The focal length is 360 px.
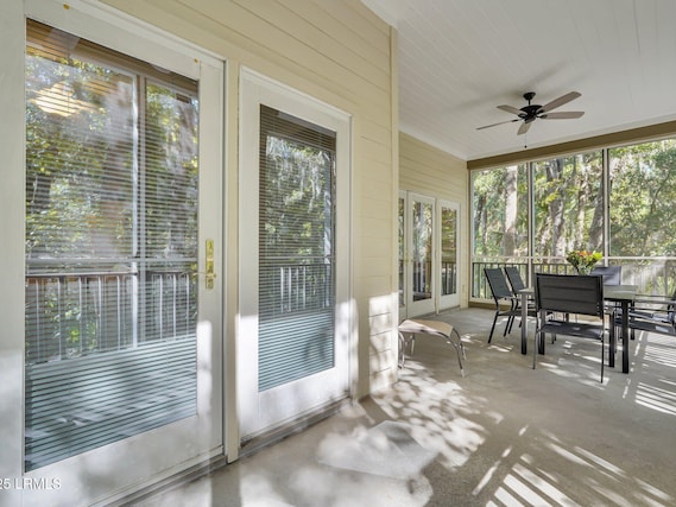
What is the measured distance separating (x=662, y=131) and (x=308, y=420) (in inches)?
249

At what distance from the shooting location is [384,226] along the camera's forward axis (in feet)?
9.65

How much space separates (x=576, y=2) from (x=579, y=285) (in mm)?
2305

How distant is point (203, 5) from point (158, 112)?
0.61 metres

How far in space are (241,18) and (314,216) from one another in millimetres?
1167

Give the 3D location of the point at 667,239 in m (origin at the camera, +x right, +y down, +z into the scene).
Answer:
(4.85, -0.21, 5.20)

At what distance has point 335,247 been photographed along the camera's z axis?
251cm

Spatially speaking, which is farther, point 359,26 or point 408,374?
point 408,374

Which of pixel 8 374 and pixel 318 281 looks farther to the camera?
pixel 318 281

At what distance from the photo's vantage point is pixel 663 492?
1615 millimetres

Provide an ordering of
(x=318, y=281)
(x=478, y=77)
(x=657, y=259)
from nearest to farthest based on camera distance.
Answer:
1. (x=318, y=281)
2. (x=478, y=77)
3. (x=657, y=259)

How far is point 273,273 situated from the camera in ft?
7.11

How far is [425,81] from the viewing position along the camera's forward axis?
4147 mm

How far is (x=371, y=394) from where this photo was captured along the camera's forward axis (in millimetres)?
2783

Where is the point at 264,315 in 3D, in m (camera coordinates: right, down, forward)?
(-0.43, 0.36, 2.12)

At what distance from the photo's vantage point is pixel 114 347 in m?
1.56

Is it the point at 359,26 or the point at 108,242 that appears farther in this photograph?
the point at 359,26

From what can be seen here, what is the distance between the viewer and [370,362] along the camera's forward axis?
2.79 metres

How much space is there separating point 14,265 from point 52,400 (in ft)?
1.74

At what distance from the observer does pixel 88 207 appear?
4.91 feet

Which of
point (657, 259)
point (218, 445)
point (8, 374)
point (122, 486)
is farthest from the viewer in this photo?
point (657, 259)

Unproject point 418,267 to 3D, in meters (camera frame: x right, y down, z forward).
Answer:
(1.37, 0.24, 6.09)

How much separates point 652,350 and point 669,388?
4.67 feet
